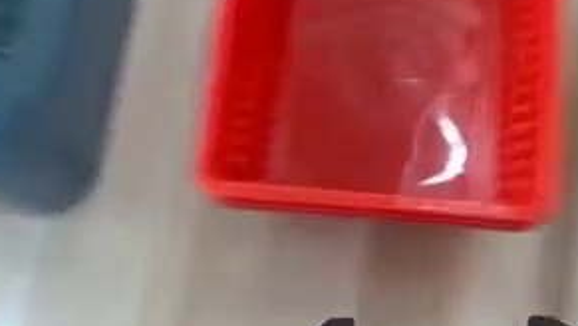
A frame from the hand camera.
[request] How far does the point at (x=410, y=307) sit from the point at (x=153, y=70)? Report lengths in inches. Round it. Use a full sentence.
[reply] In the real scene, the point at (x=153, y=70) and the point at (x=410, y=307) are separated by 6 inches, point to point.
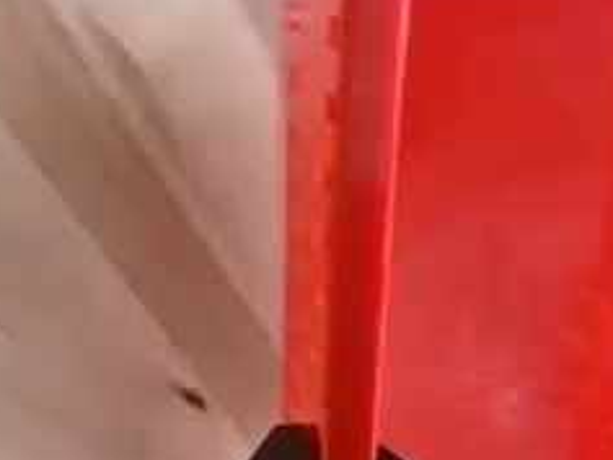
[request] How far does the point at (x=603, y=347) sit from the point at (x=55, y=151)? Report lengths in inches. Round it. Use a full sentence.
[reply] In the real scene, the point at (x=55, y=151) and the point at (x=603, y=347) are separated by 6 inches, point to point.
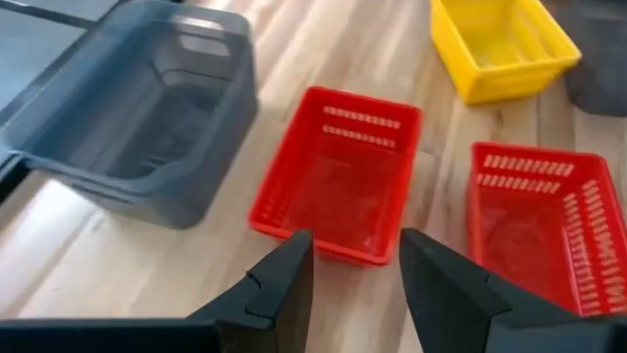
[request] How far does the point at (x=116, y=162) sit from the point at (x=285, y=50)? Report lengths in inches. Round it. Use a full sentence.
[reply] In the real scene, the point at (x=285, y=50) and the point at (x=116, y=162) are separated by 10 inches, point to point.
